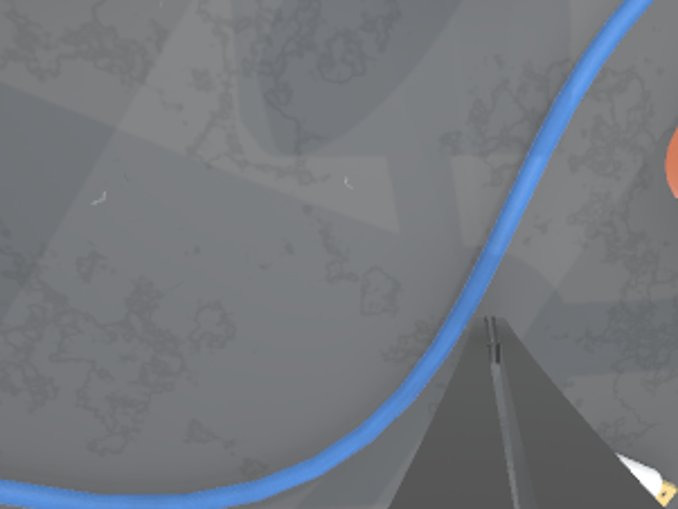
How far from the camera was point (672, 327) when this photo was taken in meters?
0.168

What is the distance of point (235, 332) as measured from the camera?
179 mm

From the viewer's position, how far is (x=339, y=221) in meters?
0.163

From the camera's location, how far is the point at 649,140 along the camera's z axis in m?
0.146

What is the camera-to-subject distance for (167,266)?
17.2cm

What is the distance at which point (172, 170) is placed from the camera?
0.162 meters

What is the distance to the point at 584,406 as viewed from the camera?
0.181 m

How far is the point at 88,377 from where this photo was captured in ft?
0.614
